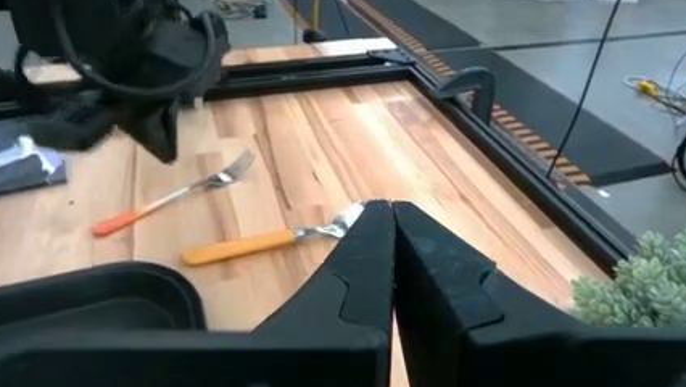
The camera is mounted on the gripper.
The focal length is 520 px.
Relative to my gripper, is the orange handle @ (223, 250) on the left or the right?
Left

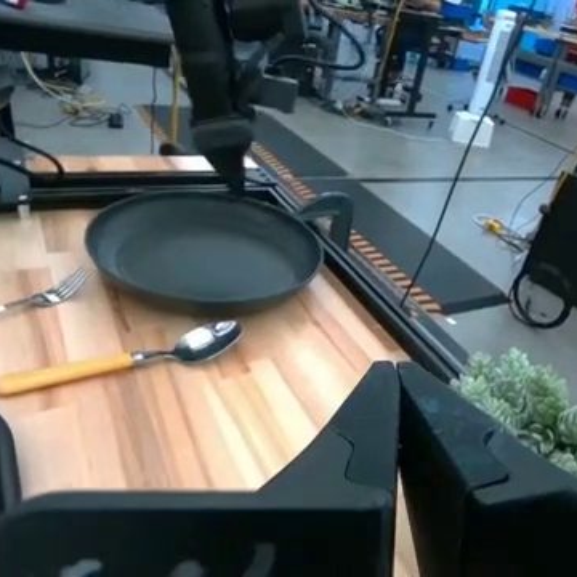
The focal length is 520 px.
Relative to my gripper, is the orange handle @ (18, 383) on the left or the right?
Left

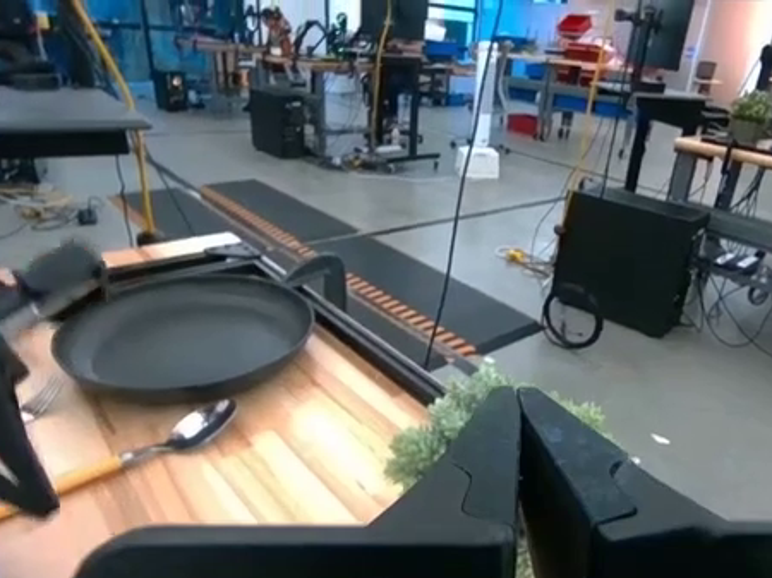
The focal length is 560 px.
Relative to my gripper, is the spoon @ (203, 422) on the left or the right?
Left

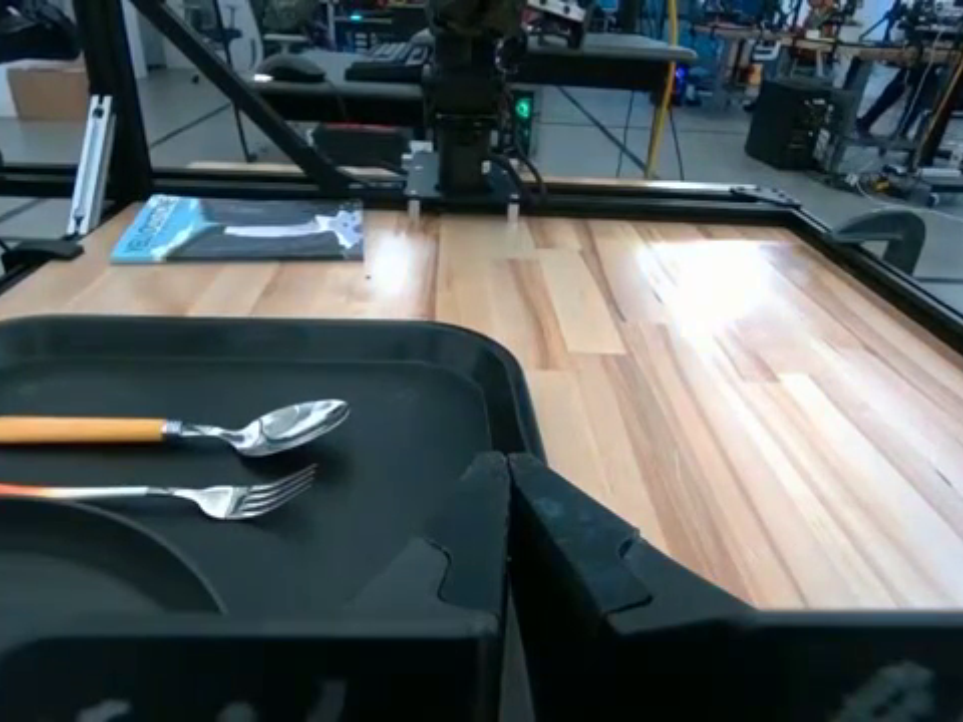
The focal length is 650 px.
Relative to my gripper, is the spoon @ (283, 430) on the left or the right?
Left

